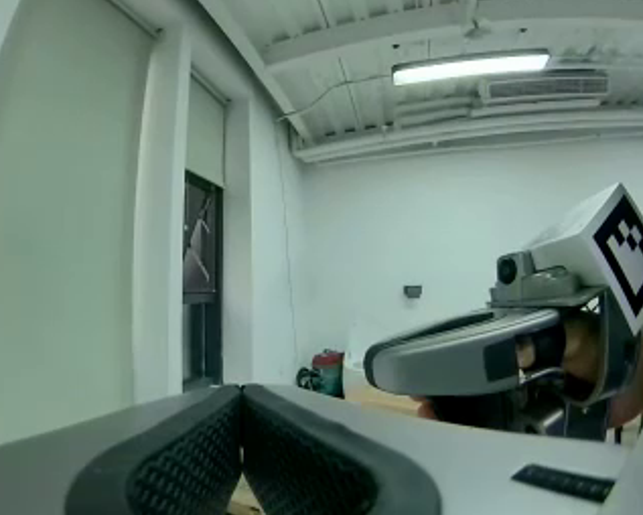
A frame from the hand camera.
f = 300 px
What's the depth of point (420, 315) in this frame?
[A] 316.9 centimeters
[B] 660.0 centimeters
[A]
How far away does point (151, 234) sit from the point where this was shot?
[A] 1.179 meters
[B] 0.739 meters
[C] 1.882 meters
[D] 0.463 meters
[A]
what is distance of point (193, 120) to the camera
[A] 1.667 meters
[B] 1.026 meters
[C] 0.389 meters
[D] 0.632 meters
[A]
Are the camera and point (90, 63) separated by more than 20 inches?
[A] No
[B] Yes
[B]
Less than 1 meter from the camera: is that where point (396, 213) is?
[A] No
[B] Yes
[A]
